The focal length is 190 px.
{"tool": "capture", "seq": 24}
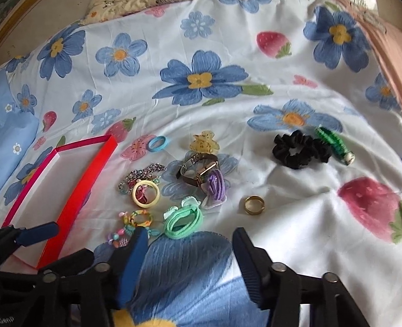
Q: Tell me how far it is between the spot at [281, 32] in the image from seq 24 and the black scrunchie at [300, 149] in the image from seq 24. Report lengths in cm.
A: In the real scene, the spot at [281, 32] in the image from seq 24 and the black scrunchie at [300, 149] in the image from seq 24 are separated by 49.3cm, point to point.
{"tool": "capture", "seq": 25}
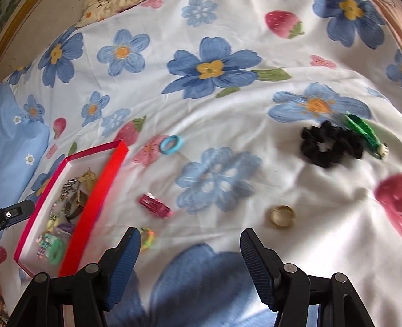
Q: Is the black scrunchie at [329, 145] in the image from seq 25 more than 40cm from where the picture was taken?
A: no
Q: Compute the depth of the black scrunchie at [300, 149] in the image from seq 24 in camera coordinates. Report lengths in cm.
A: Along the camera's viewing axis, the black scrunchie at [300, 149] in the image from seq 24 is 24.1cm out.
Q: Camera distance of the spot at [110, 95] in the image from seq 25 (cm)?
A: The range from the camera to the spot at [110, 95] in the image from seq 25 is 57.6cm.
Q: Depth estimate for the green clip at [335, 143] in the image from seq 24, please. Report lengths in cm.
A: Relative to the camera, the green clip at [335, 143] in the image from seq 24 sits at a depth of 23.4cm.
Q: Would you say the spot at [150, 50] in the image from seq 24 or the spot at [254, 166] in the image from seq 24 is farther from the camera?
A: Between the spot at [254, 166] in the image from seq 24 and the spot at [150, 50] in the image from seq 24, the one that lies farther from the camera is the spot at [150, 50] in the image from seq 24.
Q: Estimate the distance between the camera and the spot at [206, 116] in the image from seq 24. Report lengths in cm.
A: The spot at [206, 116] in the image from seq 24 lies at roughly 38.2cm from the camera.
